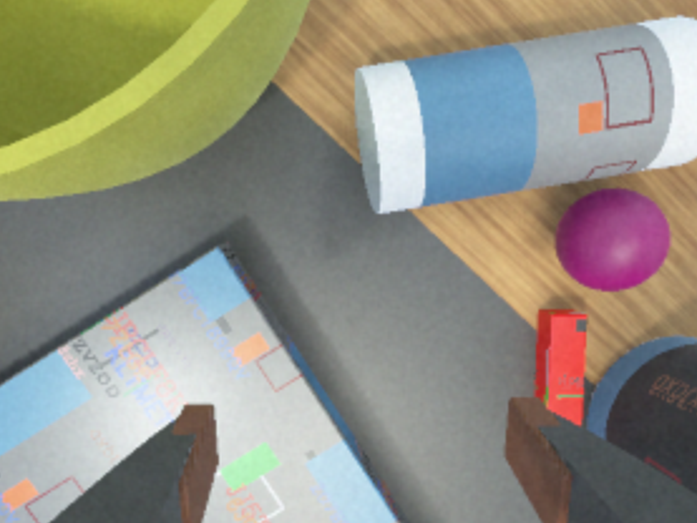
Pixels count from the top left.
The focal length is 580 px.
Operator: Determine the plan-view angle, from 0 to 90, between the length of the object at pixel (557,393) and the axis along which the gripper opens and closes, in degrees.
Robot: 89
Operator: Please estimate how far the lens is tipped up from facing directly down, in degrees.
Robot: 6
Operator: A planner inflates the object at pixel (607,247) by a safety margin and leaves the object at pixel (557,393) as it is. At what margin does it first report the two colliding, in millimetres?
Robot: 11
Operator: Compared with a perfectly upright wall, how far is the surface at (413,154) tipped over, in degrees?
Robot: 70
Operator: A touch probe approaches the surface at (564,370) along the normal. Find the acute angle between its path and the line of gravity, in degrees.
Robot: 1
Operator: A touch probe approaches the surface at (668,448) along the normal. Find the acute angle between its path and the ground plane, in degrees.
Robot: 0
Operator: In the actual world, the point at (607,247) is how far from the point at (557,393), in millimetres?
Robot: 64
